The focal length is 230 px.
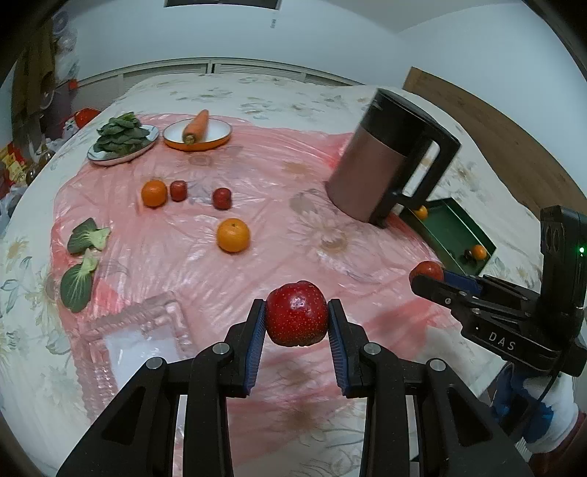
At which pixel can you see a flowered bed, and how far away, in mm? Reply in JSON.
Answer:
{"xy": [256, 95], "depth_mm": 782}

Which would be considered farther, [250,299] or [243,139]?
[243,139]

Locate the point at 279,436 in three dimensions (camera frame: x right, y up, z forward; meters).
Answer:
(-0.014, -0.170, 0.150)

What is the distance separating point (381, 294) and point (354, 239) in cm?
10.5

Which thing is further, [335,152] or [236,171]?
[335,152]

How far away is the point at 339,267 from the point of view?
0.998ft

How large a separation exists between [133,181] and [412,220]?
54.2 centimetres

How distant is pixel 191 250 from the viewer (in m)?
0.268

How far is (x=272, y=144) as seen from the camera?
1.611ft

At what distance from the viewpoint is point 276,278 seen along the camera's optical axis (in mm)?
267

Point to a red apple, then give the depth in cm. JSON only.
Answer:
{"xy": [296, 318], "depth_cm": 9.8}

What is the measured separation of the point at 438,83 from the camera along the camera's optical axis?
3.525ft

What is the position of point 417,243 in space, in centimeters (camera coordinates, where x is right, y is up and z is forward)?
(24.0, 1.0, 39.6)

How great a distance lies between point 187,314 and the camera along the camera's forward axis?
0.215 meters

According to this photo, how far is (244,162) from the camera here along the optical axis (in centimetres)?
41.9

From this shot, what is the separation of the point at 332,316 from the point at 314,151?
0.484 m

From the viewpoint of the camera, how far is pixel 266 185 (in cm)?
38.5

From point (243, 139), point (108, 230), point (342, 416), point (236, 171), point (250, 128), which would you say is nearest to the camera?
point (342, 416)

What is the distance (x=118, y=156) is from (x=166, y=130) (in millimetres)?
145
